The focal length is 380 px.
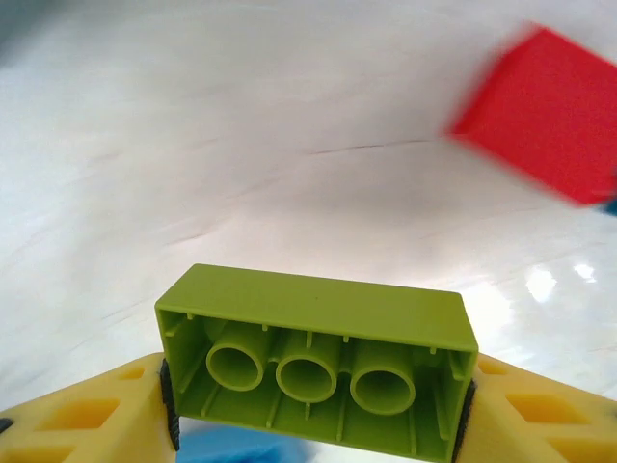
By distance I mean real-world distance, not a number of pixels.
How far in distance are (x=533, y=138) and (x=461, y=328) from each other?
0.060 m

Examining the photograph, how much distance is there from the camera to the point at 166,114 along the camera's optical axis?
0.487 feet

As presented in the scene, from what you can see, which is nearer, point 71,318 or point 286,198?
point 286,198

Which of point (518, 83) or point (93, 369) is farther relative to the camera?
point (93, 369)

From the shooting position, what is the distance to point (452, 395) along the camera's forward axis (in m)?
0.076

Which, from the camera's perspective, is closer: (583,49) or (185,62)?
(583,49)

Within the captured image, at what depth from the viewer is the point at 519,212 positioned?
0.430 ft

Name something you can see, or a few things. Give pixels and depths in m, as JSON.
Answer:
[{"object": "lime green brick", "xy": [313, 351], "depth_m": 0.075}]

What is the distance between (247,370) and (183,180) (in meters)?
0.093

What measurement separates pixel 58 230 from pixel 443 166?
0.167 meters

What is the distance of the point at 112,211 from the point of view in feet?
0.536

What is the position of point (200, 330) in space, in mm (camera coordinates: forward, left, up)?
(88, 24, -23)

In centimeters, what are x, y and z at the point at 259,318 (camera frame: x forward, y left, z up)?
(7.2, 0.8, -1.6)

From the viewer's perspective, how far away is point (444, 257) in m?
0.140

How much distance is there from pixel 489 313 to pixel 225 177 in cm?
11.4

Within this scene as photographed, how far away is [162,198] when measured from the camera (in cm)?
15.7

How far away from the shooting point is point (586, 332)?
136 millimetres

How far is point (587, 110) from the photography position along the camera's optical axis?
9.3 centimetres
